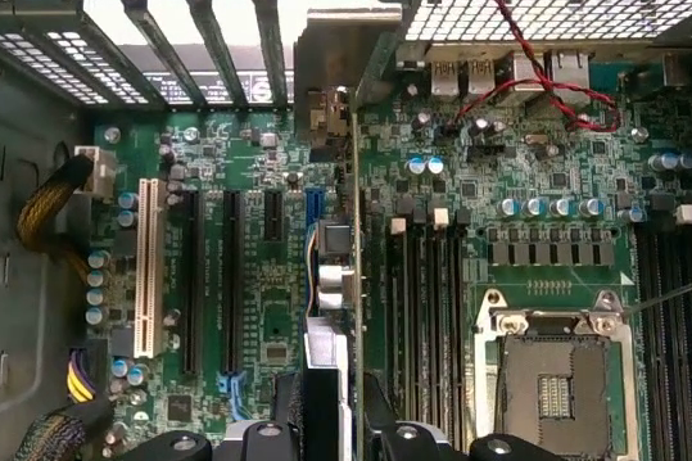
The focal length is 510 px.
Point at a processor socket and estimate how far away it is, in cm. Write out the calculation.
Position in the image: (551, 379)
Opposite edges: (473, 386), (636, 388)
Size in pixels = √((636 − 473)² + (388 − 386)²) = 163 px
Real size ≈ 7.8 cm
Depth = focal length × real size ÷ size in pixels = 510 × 7.8 ÷ 163 = 24.4 cm
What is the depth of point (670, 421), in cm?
23.8
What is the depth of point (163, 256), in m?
0.256
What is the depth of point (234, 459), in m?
0.094
